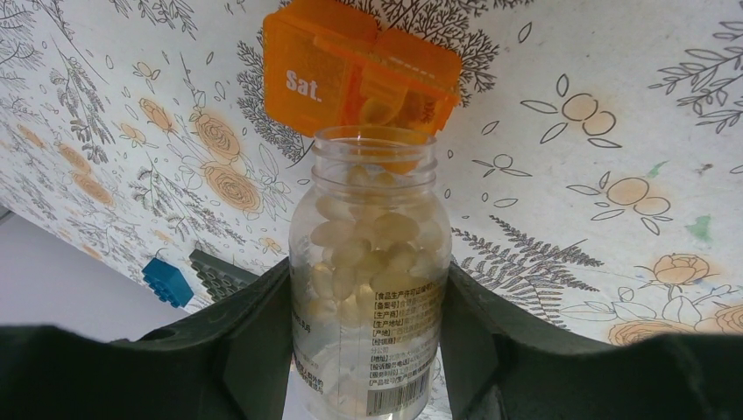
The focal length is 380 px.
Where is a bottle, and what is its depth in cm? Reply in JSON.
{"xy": [371, 220], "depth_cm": 10.1}
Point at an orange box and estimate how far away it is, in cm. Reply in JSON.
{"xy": [359, 73], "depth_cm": 10.3}
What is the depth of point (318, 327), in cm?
10.8
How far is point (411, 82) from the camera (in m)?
0.099
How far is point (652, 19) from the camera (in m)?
0.090
